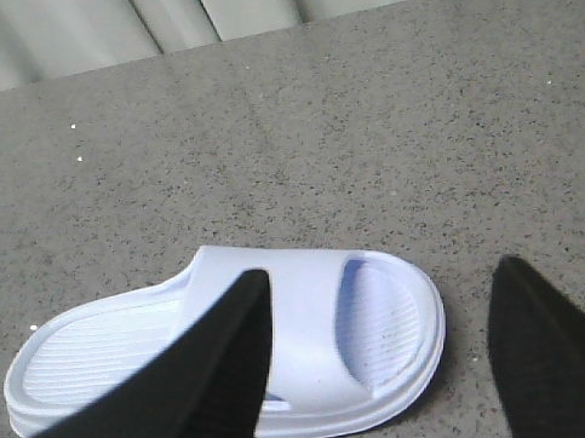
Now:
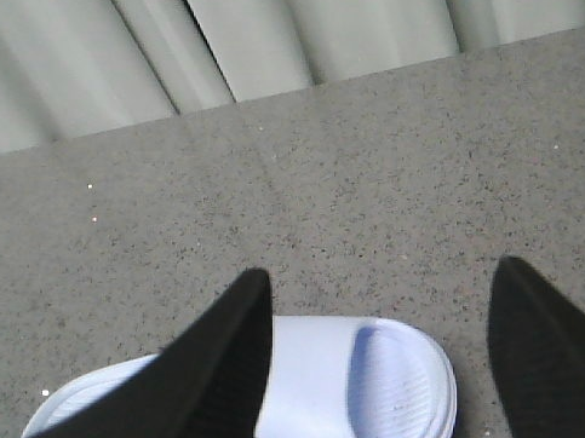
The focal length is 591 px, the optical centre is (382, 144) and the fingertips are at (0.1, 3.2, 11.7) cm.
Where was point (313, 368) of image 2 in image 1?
[301, 299]
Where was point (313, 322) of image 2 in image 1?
[301, 256]
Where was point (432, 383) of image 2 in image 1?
[420, 311]
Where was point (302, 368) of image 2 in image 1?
[290, 299]
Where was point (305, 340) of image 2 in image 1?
[294, 273]
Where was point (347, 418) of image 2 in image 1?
[335, 346]
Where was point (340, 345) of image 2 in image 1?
[329, 277]
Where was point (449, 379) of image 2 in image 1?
[438, 308]
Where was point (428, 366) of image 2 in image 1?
[416, 295]
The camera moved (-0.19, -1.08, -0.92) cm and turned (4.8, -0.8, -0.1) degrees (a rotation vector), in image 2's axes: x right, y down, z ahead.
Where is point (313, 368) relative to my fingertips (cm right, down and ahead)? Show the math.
Match in image 1: (301, 299)
Lens distortion: small
Without the rotation = (301, 299) rotated by (-4.8, 0.8, 0.1) degrees = (307, 353)
Shift in y = 353 - 368 = -15 px
Pixels from centre = 353 - 144 = 209 px
Depth = (focal length * move down - pixels from centre * move ahead) / shift = (591 * (-1.08) - 209 * (-0.92)) / (-15) = (-638.28 - (-192.28)) / (-15) = -446 / (-15) = 29.7 cm
Right of the camera = (x - centre x) * depth / focal length = (313 - 382) * 29.7 / 591 = -3.5 cm
Down from the camera = (y - centre y) * depth / focal length = (368 - 144) * 29.7 / 591 = 11.3 cm
From the fingertips = (right, down, depth) - fingertips = (-3.5, 11.3, 29.7) - (0.1, 3.2, 11.7) = (-3.6, 8.1, 18.0) cm
Is that point where the fingertips would close? no
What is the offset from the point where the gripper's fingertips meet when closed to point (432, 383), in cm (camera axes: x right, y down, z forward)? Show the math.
Match in image 1: (420, 311)
Lens distortion: small, but there's too little parallax to triangulate reliably
Estimated depth: about 29.0 cm
Right of the camera = (x - centre x) * depth / focal length = (432 - 382) * 29.0 / 591 = 2.5 cm
Down from the camera = (y - centre y) * depth / focal length = (383 - 144) * 29.0 / 591 = 11.7 cm
From the fingertips = (right, down, depth) - fingertips = (2.5, 11.7, 29.0) - (0.1, 3.2, 11.7) = (2.4, 8.5, 17.3) cm
Is that point where the fingertips would close? no
